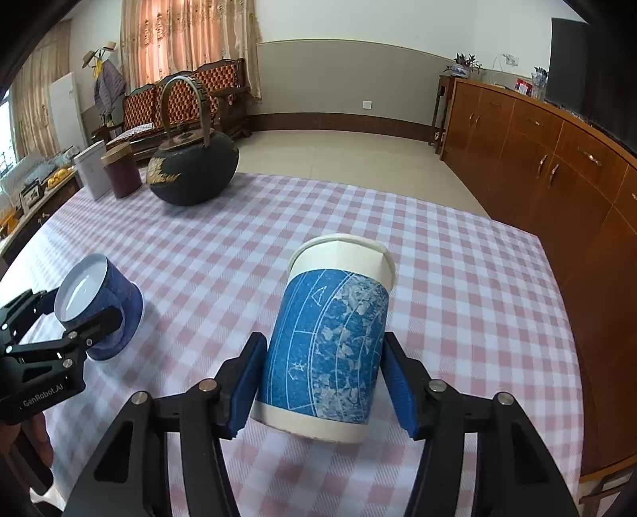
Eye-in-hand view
Measure the width of the blue cup at x=326, y=343 from the image. Report lengths in centimeters. Tell me briefly.
Approximately 4.3 cm.
